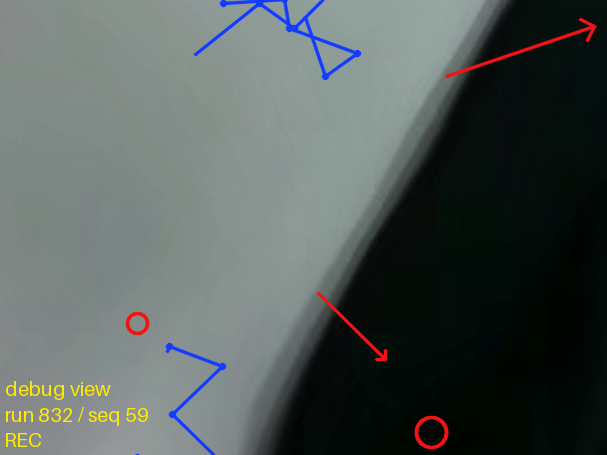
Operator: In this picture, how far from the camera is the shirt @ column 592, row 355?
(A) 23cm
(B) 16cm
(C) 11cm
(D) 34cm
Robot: A
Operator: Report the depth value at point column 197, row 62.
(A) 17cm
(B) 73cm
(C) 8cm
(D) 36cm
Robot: A
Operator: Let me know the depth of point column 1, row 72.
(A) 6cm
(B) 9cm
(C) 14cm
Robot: C
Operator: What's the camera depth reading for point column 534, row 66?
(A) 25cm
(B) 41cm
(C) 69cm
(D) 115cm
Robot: A
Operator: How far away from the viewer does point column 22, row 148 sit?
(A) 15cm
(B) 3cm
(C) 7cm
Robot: A
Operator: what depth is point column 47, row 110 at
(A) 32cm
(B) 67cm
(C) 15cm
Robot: C
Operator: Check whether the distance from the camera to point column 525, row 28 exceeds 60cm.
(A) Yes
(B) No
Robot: B
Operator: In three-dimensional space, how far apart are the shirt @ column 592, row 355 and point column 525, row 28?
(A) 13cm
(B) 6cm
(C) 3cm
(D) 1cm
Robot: B
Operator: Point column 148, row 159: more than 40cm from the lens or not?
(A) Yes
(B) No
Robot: B
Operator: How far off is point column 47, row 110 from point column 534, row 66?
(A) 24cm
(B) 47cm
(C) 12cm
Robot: C
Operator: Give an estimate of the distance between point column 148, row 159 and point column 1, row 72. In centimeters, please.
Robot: 3cm
